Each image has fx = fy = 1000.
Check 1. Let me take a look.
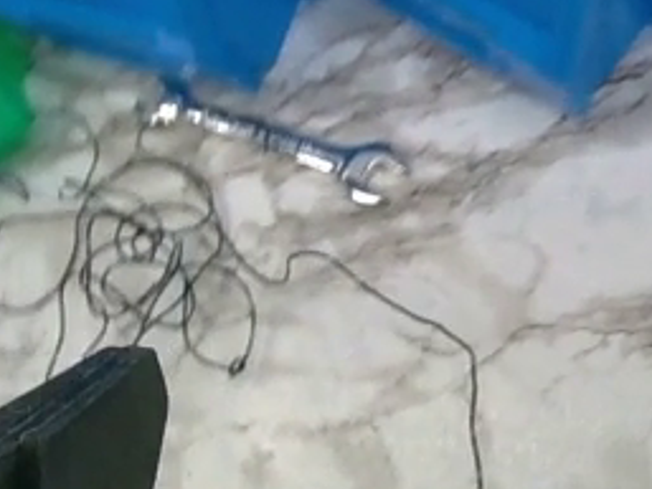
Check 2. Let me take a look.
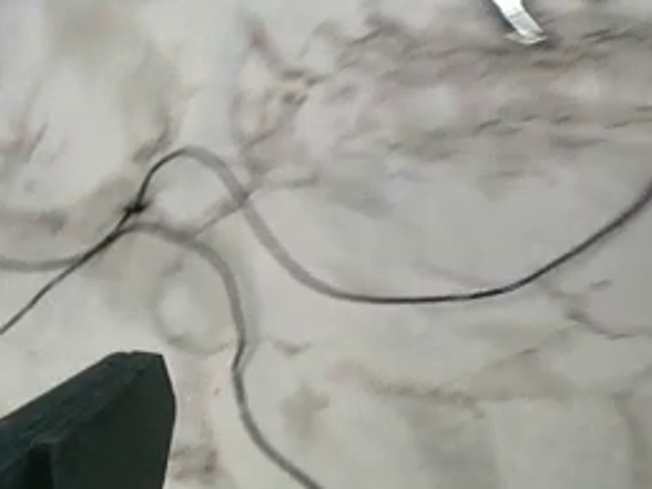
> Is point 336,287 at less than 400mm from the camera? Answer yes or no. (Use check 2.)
Yes.
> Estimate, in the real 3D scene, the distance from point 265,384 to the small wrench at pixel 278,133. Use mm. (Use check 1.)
117mm.
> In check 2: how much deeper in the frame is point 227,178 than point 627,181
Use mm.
66mm.
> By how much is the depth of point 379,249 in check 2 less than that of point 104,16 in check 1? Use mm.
187mm.
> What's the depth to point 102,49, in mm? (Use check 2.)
327mm.
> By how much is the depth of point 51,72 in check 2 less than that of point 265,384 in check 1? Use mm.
99mm.
